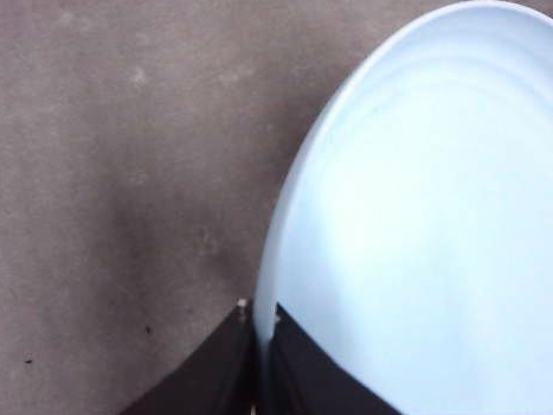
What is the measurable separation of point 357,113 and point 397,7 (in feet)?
1.19

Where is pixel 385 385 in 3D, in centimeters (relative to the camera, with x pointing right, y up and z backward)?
(3.3, -5.4, -16.5)

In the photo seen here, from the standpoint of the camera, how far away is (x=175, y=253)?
0.37 metres

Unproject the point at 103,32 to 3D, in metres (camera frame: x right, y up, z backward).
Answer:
(-0.141, 0.143, -0.438)

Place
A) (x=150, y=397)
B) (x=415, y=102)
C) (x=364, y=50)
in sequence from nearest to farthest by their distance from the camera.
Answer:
1. (x=150, y=397)
2. (x=415, y=102)
3. (x=364, y=50)

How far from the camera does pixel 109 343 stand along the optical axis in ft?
1.11

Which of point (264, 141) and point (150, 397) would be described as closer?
point (150, 397)

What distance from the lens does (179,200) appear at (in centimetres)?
38.3

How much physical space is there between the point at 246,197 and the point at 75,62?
0.585ft

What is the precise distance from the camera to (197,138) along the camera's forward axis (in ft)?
1.33

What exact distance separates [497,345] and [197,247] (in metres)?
0.22

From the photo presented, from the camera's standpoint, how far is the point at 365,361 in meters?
0.16

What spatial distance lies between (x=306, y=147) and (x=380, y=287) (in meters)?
0.06

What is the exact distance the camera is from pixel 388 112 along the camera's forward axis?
0.555 feet

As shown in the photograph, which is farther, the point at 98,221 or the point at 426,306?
the point at 98,221

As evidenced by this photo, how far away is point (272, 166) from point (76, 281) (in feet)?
0.53

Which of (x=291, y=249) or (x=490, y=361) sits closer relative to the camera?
(x=291, y=249)

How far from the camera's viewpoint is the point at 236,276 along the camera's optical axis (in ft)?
1.20

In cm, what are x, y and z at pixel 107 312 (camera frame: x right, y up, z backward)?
(-11.0, -6.8, -34.6)

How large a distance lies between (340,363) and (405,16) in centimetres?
39.8

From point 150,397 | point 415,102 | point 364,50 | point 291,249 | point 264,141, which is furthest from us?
point 364,50

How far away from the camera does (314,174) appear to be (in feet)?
0.51

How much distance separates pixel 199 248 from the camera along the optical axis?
0.37m
